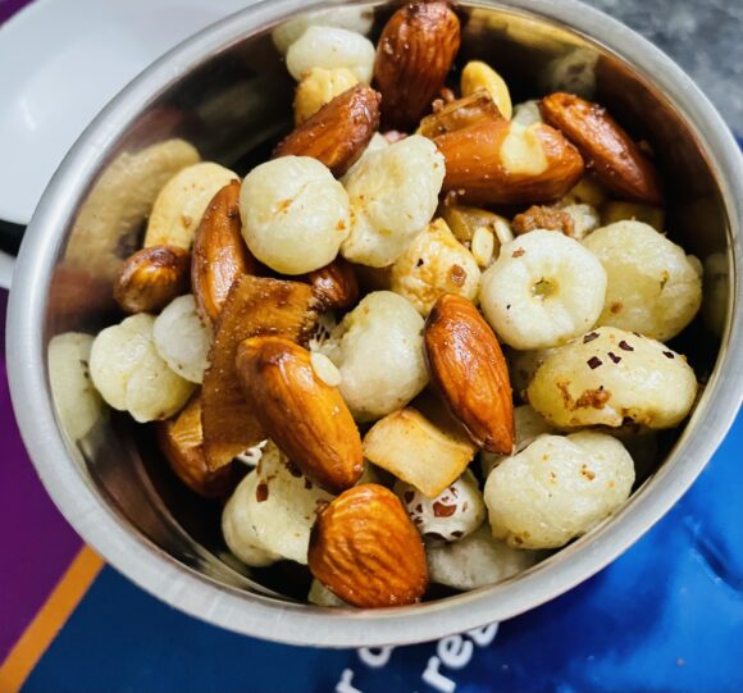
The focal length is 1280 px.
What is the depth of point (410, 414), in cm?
17.3
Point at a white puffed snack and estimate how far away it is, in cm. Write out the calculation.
Location: (614, 382)
Endpoints: (529, 384), (696, 382)
Size in the image = √((696 - 529)² + (384 - 382)²) = 167 px
Actual size ≈ 2.2 cm
Distance from the camera = focal length · actual size / size in the image = 1280 · 2.2 / 167 = 16.9 cm
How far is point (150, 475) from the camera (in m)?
0.193
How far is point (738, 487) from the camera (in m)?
0.203
